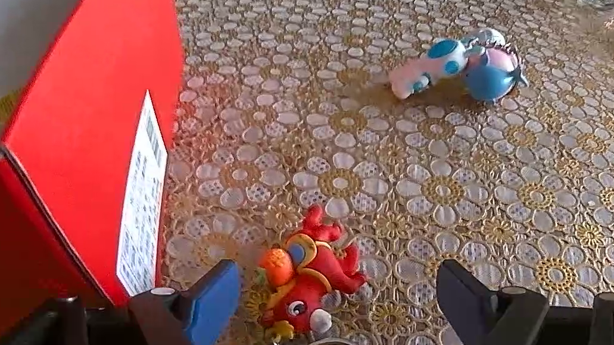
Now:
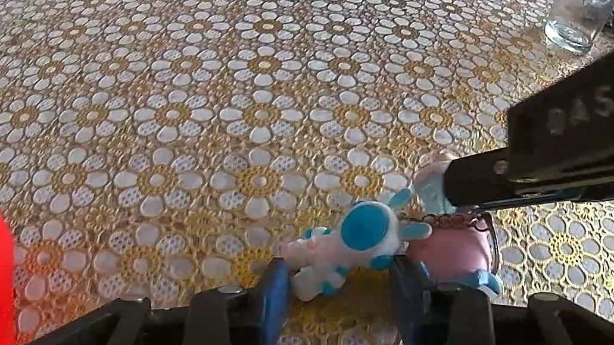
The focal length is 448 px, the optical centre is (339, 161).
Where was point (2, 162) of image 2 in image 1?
hidden
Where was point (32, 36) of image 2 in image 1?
out of view
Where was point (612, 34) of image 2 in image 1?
out of view
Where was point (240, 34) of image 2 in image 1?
out of view
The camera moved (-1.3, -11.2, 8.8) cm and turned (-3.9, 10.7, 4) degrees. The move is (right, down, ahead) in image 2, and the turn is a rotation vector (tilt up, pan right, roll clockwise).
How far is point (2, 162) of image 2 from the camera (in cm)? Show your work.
Same point in image 1: hidden, so can't triangulate
Estimated depth ≈ 19.0 cm
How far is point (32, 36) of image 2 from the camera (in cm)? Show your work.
Same point in image 1: out of view, so can't triangulate
Estimated depth ≈ 26.6 cm
